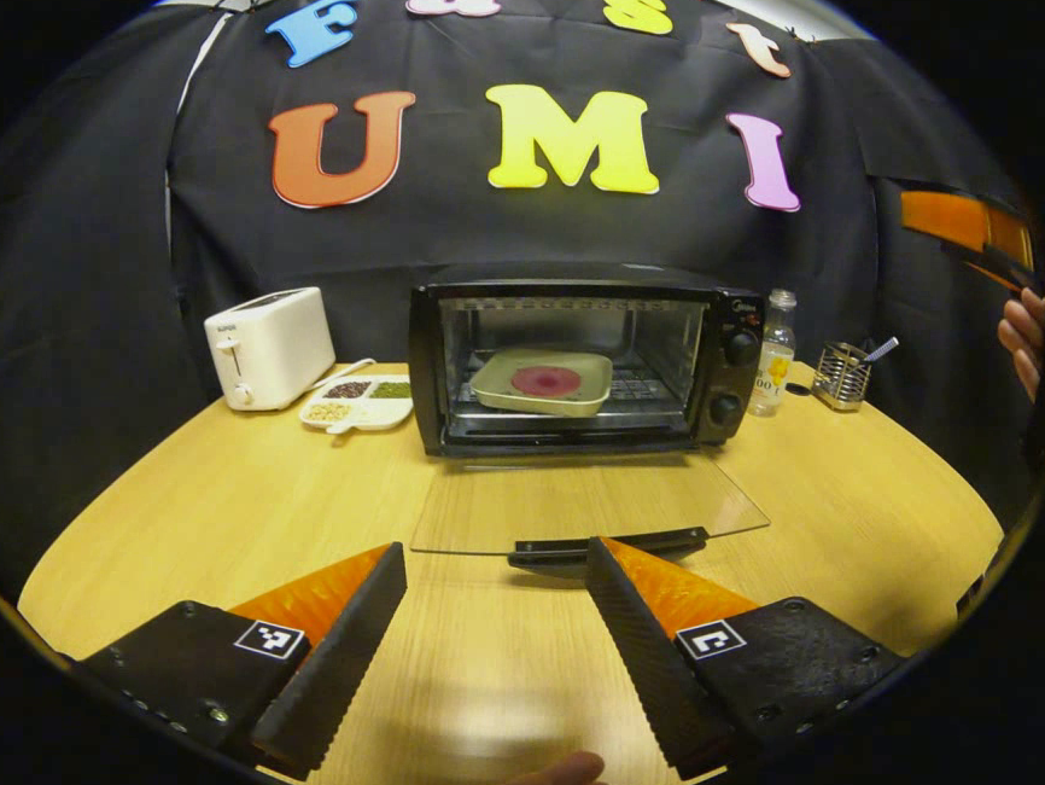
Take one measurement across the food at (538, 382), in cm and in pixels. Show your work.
Physical span ≈ 7.7 cm
Endpoints: (511, 382), (581, 382)
Span in the image = 581 - 511 = 70 px
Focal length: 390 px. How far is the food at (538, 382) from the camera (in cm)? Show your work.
Depth = focal length · physical span / span in the image = 390 · 7.7 / 70 = 42.9 cm
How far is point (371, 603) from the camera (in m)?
0.10
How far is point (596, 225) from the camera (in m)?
0.66
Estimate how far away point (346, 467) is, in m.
0.37
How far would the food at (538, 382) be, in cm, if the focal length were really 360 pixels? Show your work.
Depth = focal length · physical span / span in the image = 360 · 7.7 / 70 = 39.6 cm
